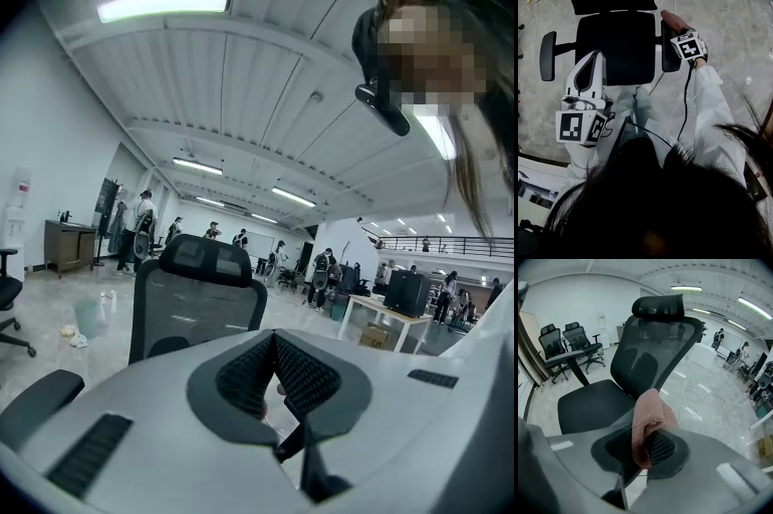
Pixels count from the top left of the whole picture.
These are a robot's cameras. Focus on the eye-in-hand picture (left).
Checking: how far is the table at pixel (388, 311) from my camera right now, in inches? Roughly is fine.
55 in.
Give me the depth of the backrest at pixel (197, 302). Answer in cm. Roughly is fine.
56 cm.
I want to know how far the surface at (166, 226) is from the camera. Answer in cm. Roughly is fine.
533 cm.
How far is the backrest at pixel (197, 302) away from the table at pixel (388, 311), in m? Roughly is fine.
2.09 m.
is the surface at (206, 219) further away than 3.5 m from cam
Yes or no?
Yes.
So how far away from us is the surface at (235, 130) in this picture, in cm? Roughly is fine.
217 cm.
